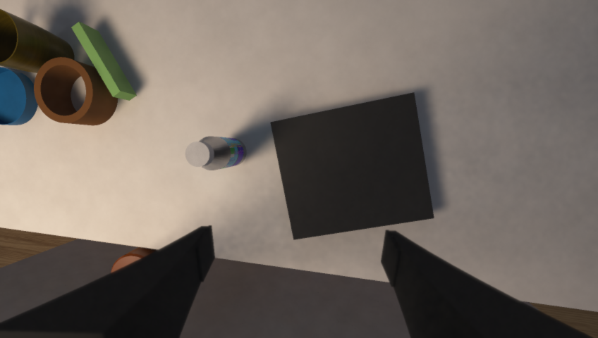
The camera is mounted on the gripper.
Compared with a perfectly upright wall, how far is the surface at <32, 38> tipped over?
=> 2 deg
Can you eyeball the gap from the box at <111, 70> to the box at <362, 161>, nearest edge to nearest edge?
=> 9.3 inches
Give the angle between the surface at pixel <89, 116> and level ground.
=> 90 deg
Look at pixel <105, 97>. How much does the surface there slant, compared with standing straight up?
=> 0 deg
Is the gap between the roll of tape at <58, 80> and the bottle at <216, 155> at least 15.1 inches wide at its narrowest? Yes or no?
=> no
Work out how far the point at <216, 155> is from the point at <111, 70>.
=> 9.8 inches
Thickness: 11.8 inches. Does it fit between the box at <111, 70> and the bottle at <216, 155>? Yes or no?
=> no
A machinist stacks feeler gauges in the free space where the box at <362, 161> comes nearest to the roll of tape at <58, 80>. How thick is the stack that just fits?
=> 10.6 inches
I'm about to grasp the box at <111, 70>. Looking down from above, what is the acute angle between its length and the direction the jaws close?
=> 58 deg
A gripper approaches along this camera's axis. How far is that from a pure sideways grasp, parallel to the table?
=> 83 deg
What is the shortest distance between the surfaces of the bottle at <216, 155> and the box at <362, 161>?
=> 2.1 inches
